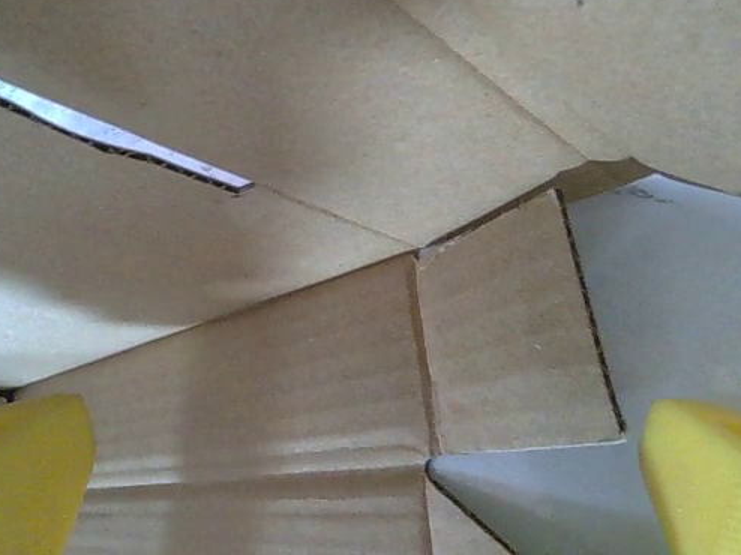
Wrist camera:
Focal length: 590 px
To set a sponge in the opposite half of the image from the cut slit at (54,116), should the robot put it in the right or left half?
right
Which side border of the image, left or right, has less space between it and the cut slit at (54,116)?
left
